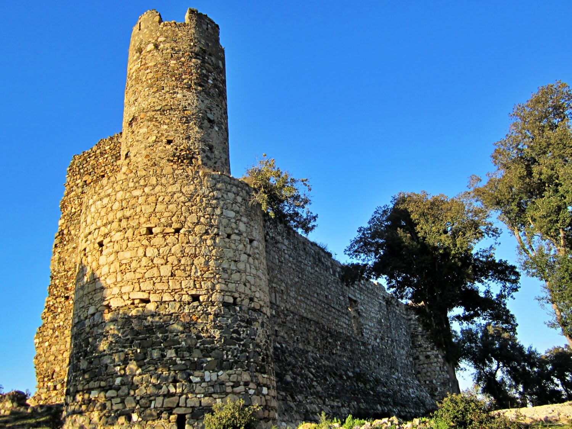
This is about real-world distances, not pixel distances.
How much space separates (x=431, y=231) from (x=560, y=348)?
74.7ft

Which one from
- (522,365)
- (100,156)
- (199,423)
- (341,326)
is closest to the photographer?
(199,423)

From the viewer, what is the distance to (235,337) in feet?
31.7

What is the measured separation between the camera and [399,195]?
21016mm

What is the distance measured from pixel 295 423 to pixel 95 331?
5064mm

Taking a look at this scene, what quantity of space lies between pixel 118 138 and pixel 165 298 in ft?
25.2

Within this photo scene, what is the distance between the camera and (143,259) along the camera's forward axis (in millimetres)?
9828

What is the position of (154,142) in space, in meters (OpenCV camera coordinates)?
(-3.05, -1.66, 11.53)

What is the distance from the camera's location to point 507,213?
19844 mm

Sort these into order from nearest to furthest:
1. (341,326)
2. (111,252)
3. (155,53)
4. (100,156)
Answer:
1. (111,252)
2. (155,53)
3. (100,156)
4. (341,326)

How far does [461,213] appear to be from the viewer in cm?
1856

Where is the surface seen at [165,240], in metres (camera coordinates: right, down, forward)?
(-2.42, 0.52, 9.99)

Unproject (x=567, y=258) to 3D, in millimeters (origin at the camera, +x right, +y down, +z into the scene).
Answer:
(9958, 1562, 17547)

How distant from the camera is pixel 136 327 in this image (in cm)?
927

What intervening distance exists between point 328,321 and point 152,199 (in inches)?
408

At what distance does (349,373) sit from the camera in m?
17.9

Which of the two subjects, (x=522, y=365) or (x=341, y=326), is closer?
(x=341, y=326)

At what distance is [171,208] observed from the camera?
33.9 ft

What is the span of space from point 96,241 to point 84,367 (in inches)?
104

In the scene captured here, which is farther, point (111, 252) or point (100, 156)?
point (100, 156)

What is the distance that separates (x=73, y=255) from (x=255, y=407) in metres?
8.13

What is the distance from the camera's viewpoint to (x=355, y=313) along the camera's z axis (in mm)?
21953

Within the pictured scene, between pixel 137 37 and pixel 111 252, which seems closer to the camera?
pixel 111 252
